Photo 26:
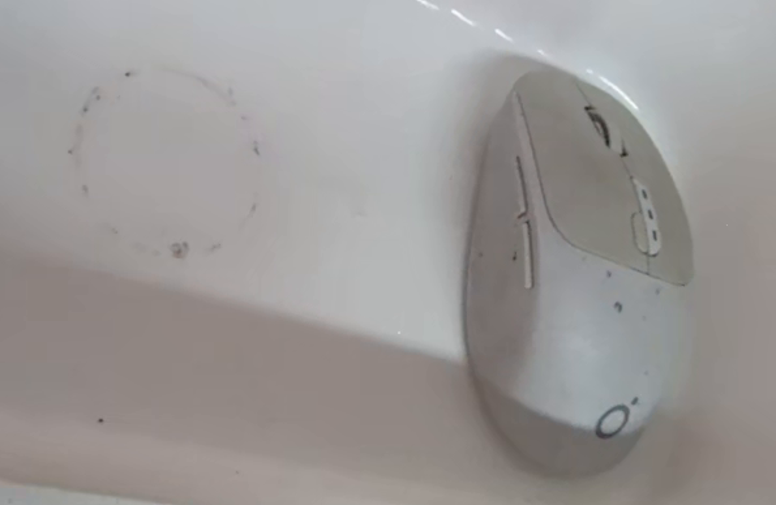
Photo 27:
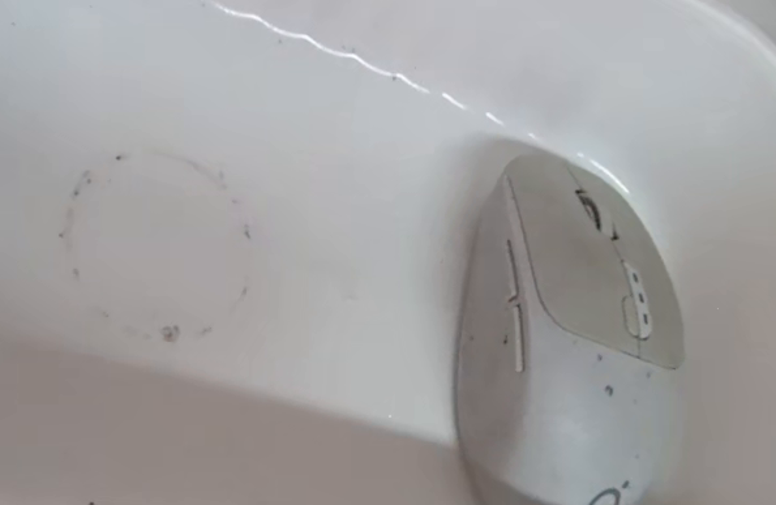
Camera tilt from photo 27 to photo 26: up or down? down
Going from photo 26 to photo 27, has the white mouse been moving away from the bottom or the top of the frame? the top
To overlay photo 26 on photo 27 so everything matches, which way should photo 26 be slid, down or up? down
